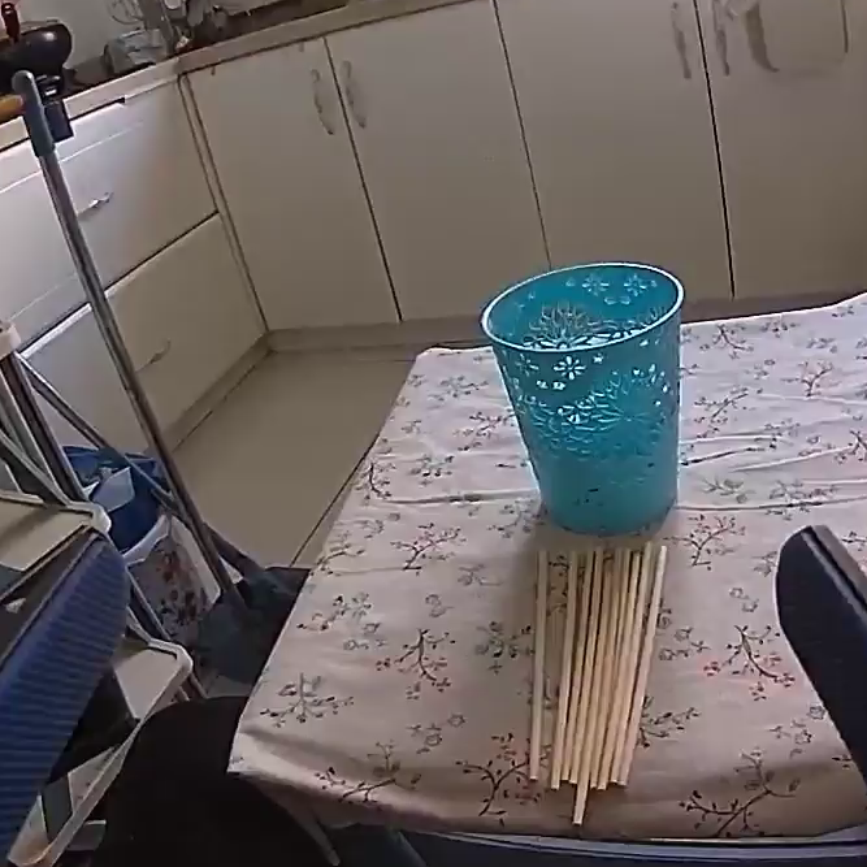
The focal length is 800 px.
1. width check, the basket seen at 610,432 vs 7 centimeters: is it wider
Yes
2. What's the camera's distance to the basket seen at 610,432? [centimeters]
50.2
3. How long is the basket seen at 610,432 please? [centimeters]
19.1
